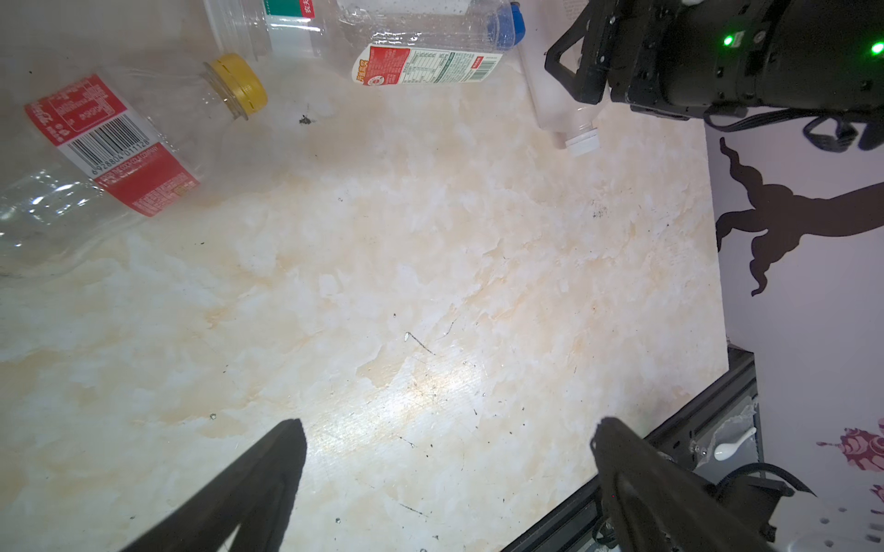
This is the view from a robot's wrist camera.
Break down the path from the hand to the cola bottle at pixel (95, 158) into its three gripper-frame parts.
0.161 meters left, 0.064 meters up and 0.088 meters forward.
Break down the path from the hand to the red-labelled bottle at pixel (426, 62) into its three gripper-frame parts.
0.012 meters left, 0.110 meters up and 0.209 meters forward.
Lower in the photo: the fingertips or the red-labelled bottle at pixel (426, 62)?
The fingertips.
